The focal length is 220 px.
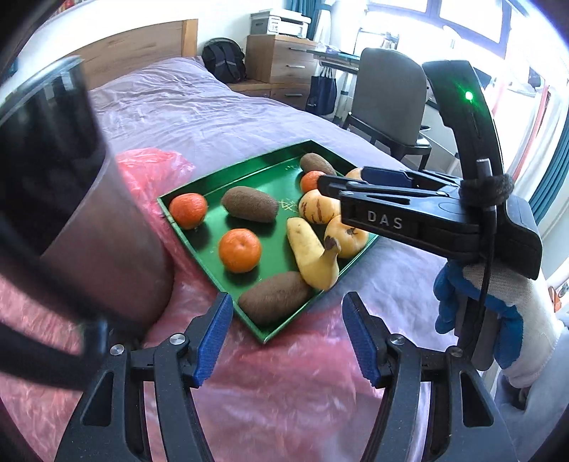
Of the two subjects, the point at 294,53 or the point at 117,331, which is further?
the point at 294,53

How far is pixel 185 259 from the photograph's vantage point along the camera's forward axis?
0.722ft

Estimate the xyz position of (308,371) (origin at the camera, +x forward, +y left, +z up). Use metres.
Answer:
(0.144, -0.018, -0.100)

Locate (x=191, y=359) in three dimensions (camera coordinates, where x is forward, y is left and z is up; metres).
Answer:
(0.066, 0.035, -0.044)

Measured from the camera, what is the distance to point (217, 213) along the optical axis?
10.99 inches

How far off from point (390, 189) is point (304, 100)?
6.256 feet

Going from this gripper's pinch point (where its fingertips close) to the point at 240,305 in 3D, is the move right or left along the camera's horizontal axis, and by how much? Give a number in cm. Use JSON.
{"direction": "left", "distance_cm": 4.0}

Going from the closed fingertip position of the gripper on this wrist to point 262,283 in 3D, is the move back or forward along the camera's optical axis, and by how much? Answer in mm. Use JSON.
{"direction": "forward", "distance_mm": 64}

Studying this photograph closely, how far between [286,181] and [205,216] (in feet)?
0.469

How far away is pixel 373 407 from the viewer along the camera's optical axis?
141mm

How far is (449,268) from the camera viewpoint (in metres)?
0.113

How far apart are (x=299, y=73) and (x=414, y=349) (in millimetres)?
1932

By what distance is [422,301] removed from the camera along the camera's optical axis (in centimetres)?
21.7

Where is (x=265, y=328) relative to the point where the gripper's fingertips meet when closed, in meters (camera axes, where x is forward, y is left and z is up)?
(0.054, 0.018, -0.045)

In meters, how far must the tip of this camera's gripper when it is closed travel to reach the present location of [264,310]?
0.060

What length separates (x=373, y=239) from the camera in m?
0.246

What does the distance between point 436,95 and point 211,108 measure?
661 mm

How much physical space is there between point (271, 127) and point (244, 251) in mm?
387

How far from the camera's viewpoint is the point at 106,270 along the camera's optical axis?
112 millimetres

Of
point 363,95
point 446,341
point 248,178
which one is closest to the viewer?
point 446,341

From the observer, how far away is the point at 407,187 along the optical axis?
17.3 cm

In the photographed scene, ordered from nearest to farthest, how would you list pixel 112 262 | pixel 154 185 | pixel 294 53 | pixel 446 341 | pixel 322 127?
pixel 112 262 → pixel 446 341 → pixel 154 185 → pixel 322 127 → pixel 294 53

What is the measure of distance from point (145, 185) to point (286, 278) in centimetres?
23.1

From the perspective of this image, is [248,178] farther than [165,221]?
Yes

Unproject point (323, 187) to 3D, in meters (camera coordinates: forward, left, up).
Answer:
(0.182, -0.033, 0.045)

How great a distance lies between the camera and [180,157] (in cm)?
28.7

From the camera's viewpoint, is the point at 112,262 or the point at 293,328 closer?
the point at 112,262
